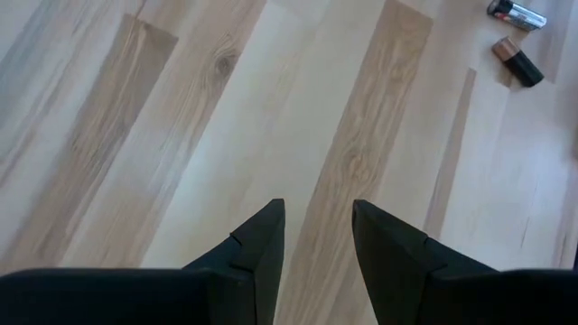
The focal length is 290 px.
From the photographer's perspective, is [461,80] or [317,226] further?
[461,80]

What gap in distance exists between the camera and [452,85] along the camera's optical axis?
247mm

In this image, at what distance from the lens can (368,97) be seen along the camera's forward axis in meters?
0.231

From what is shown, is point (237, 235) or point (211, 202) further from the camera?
point (211, 202)

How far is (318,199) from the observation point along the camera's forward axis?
213 mm

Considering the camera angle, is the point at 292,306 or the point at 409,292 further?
the point at 292,306

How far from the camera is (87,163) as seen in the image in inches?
7.36

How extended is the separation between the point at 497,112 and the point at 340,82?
14.3cm

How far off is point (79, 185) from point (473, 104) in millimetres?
305

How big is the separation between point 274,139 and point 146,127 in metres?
0.087

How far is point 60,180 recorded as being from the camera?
0.183 m

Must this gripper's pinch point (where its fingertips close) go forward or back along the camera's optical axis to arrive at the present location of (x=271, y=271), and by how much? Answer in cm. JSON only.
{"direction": "back", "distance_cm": 3.0}

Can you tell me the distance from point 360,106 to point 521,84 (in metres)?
0.159

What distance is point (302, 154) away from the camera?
0.215 metres

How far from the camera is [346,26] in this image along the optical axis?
235mm

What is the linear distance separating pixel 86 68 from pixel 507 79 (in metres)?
0.336

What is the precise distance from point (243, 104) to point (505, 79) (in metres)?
0.232

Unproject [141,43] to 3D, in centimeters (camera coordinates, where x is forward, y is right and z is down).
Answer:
(20.3, -10.5, -8.6)

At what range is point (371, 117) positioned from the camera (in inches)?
9.02

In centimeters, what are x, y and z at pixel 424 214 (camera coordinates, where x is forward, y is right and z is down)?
(22.7, 10.3, 3.8)

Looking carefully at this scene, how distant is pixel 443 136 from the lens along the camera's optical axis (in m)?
0.239

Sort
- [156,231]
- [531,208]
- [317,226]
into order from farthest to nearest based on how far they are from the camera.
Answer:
[531,208], [317,226], [156,231]

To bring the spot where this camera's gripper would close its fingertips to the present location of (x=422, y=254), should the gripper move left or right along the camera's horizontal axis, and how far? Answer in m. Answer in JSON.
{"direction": "right", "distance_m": 0.019}

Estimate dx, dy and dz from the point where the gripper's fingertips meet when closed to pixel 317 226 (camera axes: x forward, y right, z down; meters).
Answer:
(0.101, 0.008, 0.024)

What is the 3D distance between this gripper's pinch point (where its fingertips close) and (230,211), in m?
0.105

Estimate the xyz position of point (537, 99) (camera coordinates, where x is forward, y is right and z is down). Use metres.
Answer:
(0.262, 0.223, -0.060)

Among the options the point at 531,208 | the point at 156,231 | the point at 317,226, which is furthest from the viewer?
the point at 531,208
